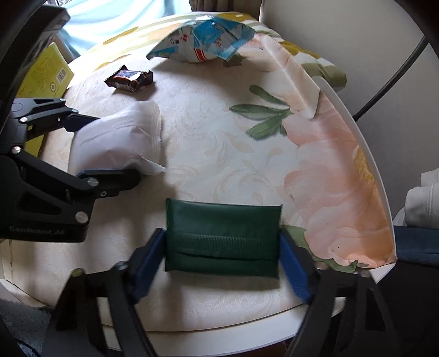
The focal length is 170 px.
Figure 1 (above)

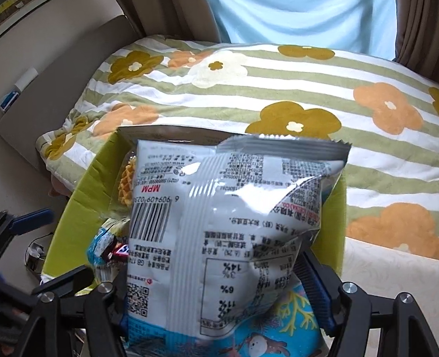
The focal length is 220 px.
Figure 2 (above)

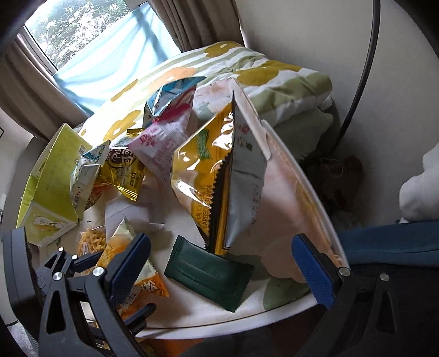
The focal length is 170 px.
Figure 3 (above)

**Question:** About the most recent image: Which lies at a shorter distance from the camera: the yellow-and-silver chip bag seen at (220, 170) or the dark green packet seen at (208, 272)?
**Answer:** The yellow-and-silver chip bag.

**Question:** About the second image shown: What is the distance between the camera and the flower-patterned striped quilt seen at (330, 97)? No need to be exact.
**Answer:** The depth is 618 millimetres.

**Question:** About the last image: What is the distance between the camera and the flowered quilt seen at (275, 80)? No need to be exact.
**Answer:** Somewhere near 420 millimetres.

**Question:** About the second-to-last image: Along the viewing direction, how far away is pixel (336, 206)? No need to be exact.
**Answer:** It's about 145 millimetres away.

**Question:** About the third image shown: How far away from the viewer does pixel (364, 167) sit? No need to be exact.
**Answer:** 476 millimetres.

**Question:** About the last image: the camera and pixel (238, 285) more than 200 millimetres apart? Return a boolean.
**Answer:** False

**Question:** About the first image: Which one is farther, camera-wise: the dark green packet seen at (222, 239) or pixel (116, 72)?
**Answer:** Pixel (116, 72) is more distant.

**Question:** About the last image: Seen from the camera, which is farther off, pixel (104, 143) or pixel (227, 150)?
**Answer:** Pixel (104, 143) lies farther out.

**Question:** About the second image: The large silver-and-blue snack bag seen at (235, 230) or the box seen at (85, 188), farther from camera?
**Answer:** Looks like the box.

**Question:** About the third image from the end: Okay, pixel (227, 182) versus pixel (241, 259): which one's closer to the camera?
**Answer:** Pixel (241, 259) is nearer the lens.

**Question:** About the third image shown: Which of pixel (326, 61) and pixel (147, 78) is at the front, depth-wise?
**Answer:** Closer: pixel (326, 61)

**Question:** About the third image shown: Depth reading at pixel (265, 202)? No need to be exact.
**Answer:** Depth: 168 millimetres.

